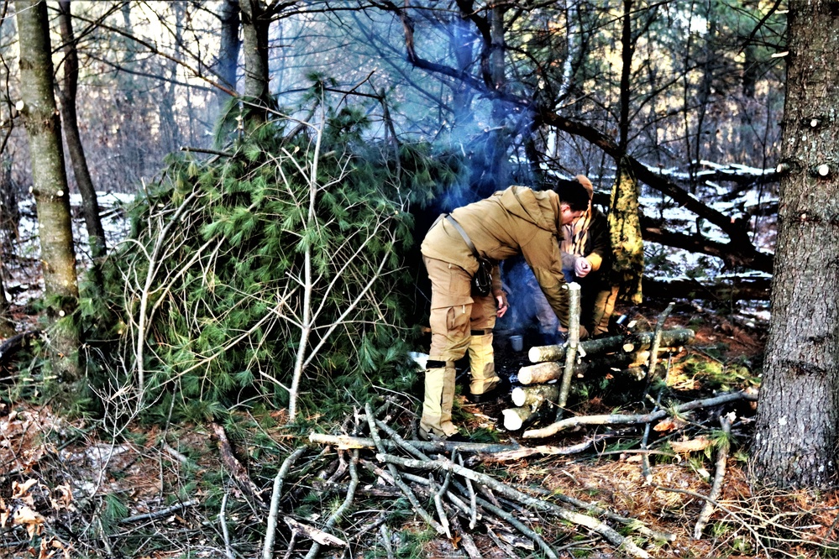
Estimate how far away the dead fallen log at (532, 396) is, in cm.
449.6
